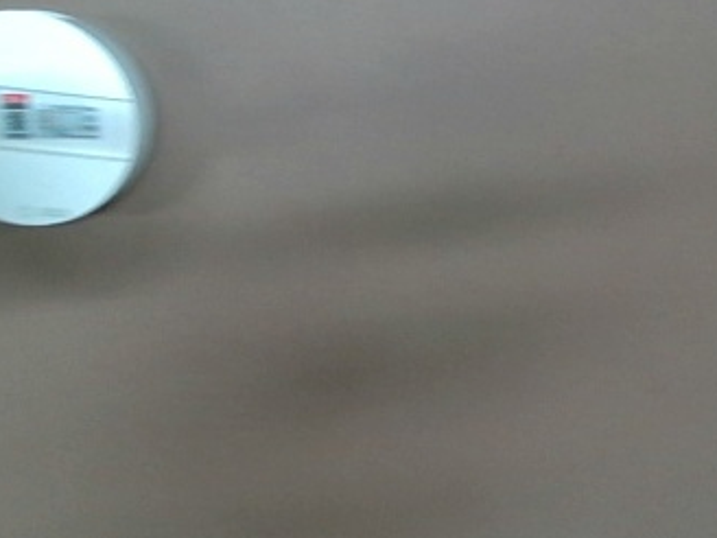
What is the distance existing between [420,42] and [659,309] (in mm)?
230

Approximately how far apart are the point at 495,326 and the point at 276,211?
0.516 ft

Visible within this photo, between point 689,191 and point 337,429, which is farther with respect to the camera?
point 337,429

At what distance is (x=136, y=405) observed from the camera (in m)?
0.56

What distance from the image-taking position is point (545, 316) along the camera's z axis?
0.54m

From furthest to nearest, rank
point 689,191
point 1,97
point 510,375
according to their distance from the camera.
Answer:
point 510,375
point 689,191
point 1,97

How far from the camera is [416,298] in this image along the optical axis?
53.9 cm

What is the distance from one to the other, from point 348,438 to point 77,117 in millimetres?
260

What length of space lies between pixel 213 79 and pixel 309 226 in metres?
0.10

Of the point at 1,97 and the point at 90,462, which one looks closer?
the point at 1,97

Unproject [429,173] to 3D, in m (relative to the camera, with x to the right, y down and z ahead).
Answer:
(0.044, -0.058, 0.517)

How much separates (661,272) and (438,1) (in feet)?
0.73

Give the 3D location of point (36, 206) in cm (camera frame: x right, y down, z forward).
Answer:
(-17.8, -3.5, 48.9)

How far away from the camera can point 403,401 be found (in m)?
0.56

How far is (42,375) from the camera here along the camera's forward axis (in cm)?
55.5

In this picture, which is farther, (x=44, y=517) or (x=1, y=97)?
(x=44, y=517)

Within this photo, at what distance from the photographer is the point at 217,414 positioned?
1.843 feet

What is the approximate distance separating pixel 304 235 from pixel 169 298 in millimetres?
94

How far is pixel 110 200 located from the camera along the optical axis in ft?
1.72

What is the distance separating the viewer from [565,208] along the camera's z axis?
0.52m

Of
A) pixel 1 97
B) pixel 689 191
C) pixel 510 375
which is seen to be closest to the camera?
pixel 1 97

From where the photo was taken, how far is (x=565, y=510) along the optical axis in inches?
22.84

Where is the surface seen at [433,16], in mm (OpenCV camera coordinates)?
(45, -148, 492)
